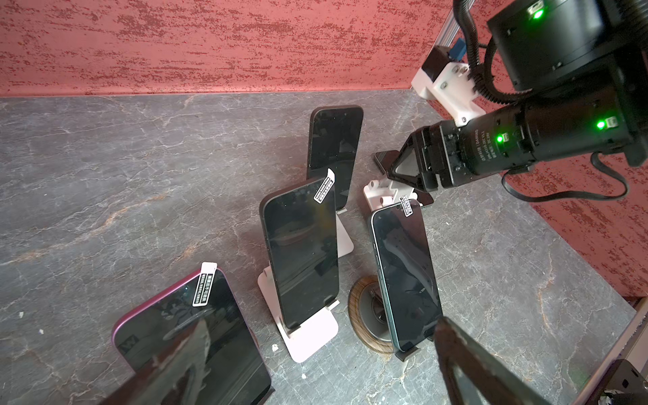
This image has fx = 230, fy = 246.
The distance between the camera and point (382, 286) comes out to 10 inches.
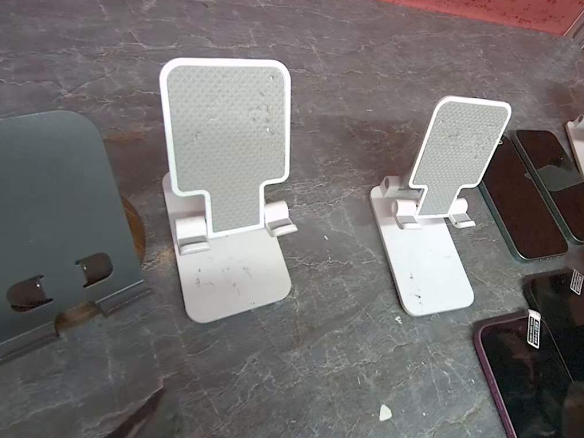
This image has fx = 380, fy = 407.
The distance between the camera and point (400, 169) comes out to 14 inches.
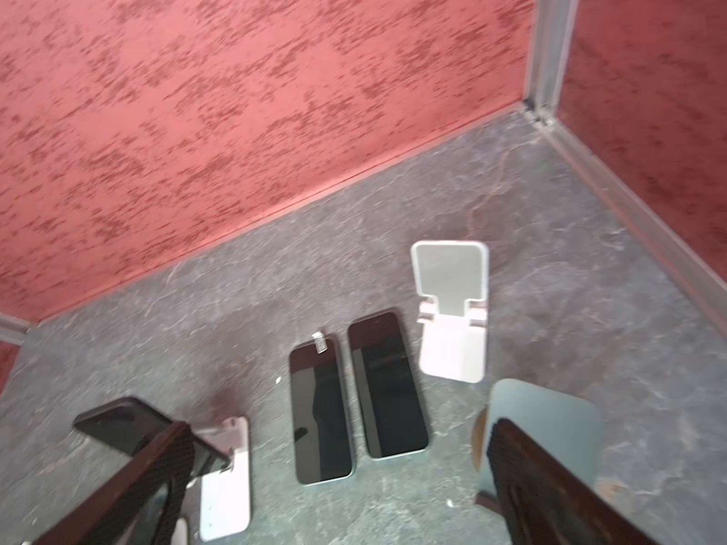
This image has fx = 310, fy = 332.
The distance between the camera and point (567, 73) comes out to 18 inches.
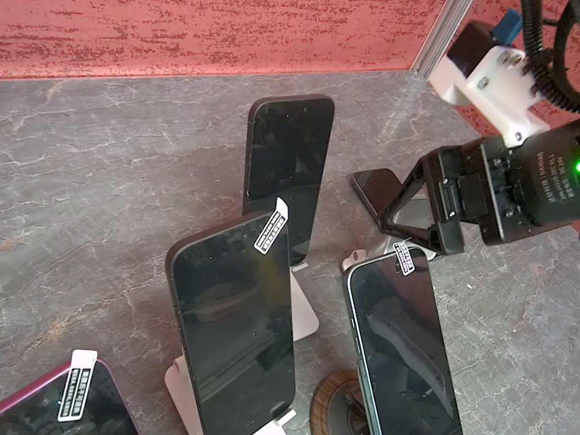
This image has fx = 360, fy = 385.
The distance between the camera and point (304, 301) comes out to 14 inches.
